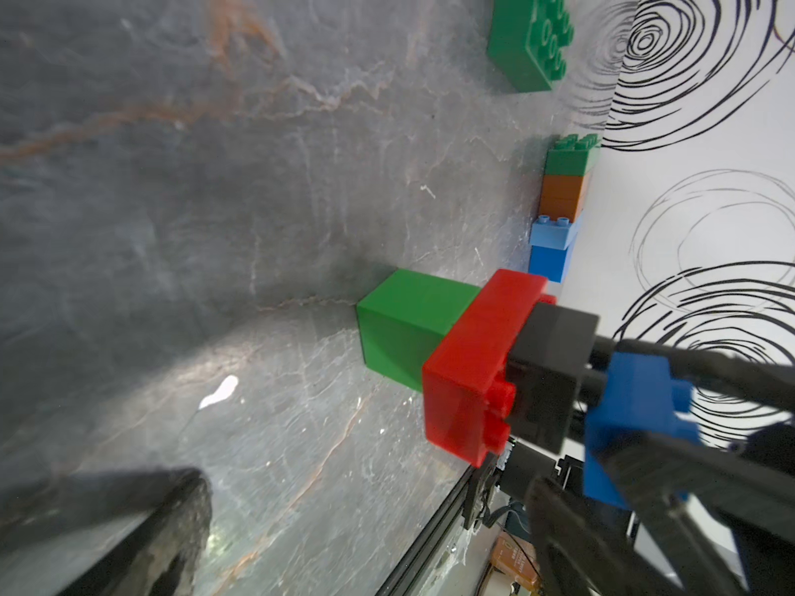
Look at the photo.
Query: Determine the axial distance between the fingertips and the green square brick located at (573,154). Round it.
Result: Roughly 25 cm
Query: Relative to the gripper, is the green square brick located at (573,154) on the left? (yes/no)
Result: No
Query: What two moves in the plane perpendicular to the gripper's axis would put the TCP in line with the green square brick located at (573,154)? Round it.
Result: 18 cm right and 6 cm up
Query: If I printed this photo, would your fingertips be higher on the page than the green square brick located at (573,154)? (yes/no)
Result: No
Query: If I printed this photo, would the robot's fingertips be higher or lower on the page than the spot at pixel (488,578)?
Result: Higher
